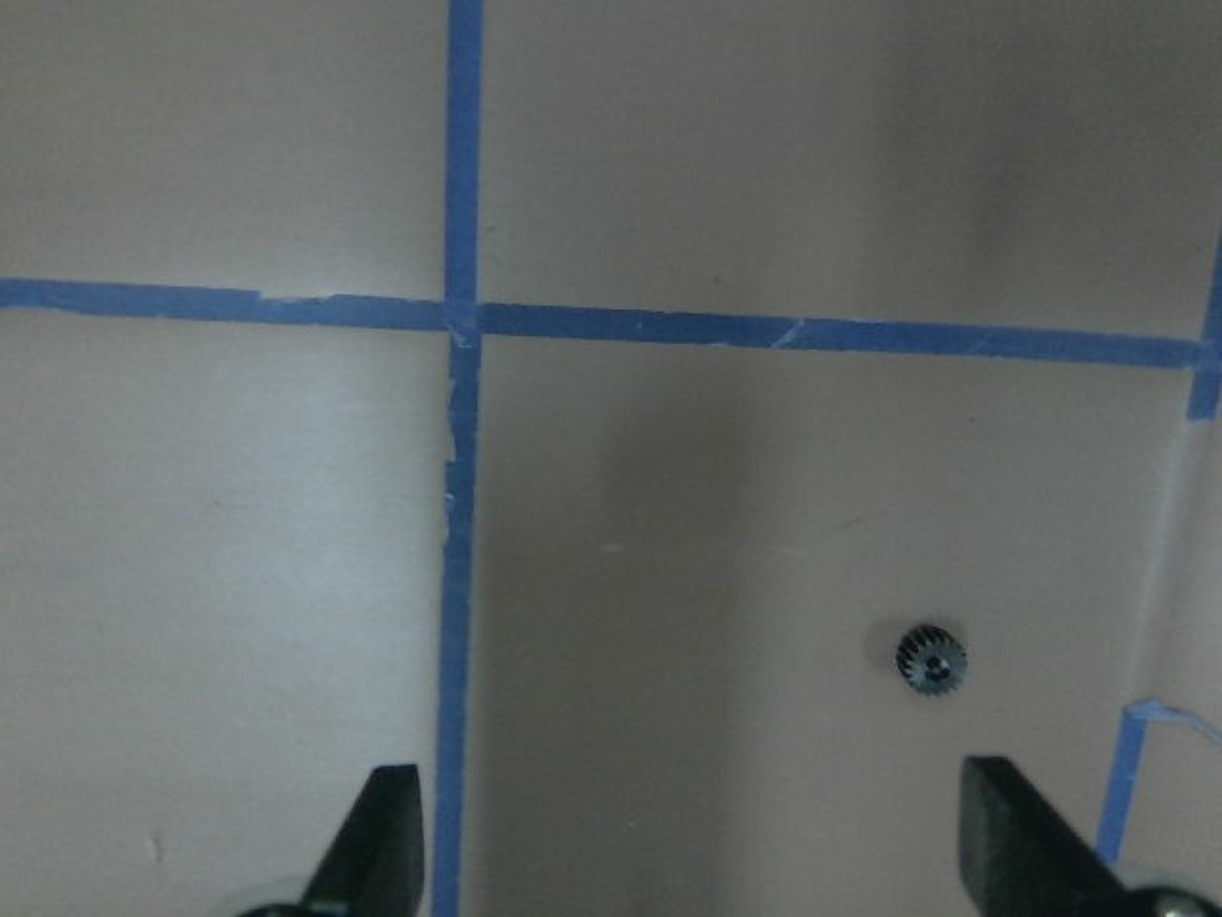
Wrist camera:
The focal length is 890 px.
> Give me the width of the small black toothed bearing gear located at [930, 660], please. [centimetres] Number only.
2.5
